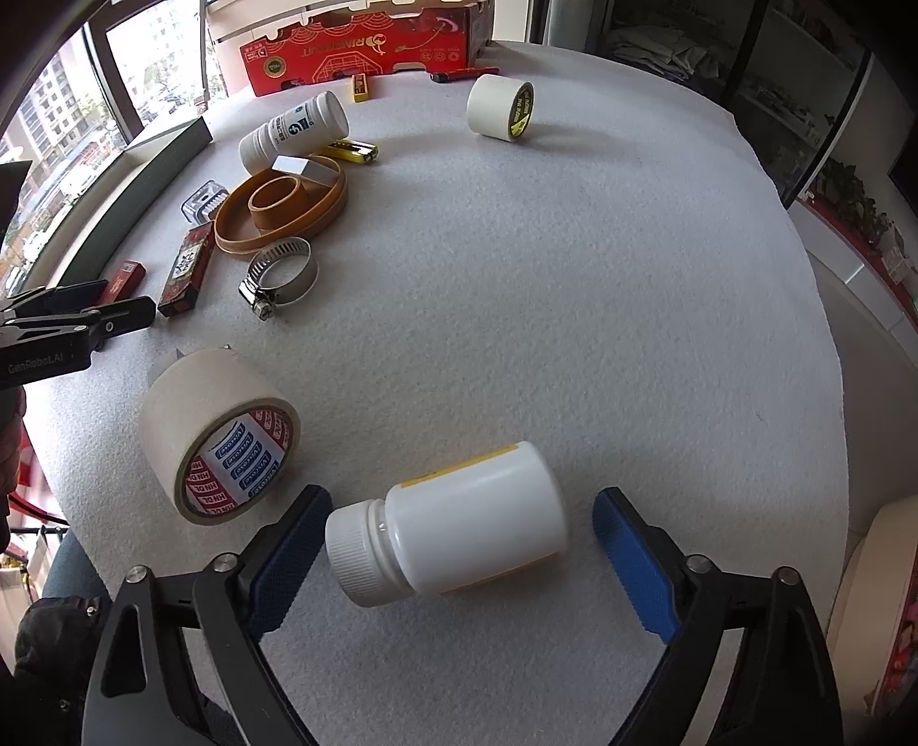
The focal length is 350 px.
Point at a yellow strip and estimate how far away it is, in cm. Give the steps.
Pixel: (505, 449)
Opposite edges: (400, 486), (517, 445)
Size in the image = sqrt((517 - 400)^2 + (486 - 445)^2) = 124 px
True size: about 3.4 cm
Depth = focal length * true size / size in the image = 350 * 3.4 / 124 = 9.6 cm
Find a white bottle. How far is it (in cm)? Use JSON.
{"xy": [473, 521], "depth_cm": 8.2}
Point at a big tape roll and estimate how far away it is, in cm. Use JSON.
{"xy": [498, 109], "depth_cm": 17.0}
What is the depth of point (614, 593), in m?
0.103
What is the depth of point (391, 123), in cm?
21.5
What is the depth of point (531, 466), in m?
0.088
